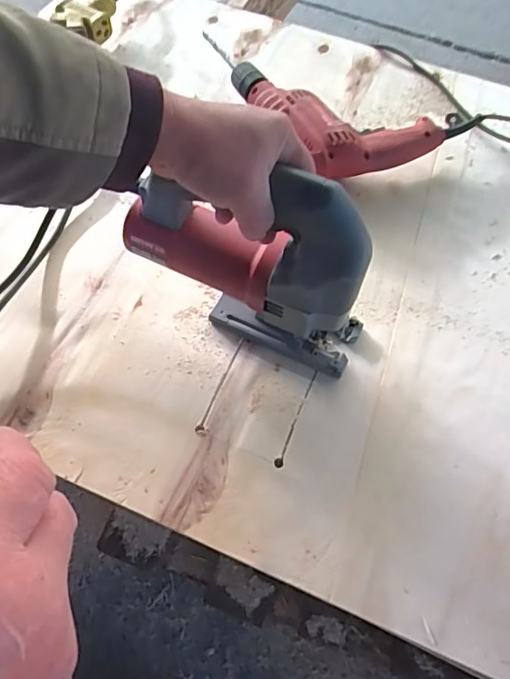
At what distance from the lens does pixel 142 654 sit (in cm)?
61.7

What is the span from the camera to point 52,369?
0.51m

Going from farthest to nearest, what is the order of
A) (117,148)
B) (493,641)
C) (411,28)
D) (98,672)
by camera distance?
(411,28) > (98,672) > (493,641) > (117,148)

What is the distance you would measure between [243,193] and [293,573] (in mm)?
317

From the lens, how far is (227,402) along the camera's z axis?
0.51 metres

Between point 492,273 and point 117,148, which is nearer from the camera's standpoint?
point 117,148

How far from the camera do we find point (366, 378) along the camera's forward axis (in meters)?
0.53

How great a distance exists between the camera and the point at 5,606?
0.14 metres

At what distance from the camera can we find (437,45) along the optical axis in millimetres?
1373

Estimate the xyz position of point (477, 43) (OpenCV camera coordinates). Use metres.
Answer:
(0.600, -0.799, 1.364)

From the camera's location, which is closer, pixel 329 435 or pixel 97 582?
pixel 329 435

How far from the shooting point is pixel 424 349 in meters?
0.55

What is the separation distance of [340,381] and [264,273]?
150 mm

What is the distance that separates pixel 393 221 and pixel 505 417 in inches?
11.01

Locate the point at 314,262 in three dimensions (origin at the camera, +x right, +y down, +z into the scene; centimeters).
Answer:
(4.8, -6.2, 41.1)

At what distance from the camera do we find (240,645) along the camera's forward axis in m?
0.62

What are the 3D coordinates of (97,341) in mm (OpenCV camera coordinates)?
(-165, 2, 531)

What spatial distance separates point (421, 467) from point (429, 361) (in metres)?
0.12

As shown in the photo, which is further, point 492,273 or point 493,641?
point 492,273

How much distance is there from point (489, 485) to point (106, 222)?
509mm

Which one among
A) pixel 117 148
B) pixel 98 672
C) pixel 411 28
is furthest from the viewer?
pixel 411 28

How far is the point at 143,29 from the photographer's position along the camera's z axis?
2.804ft
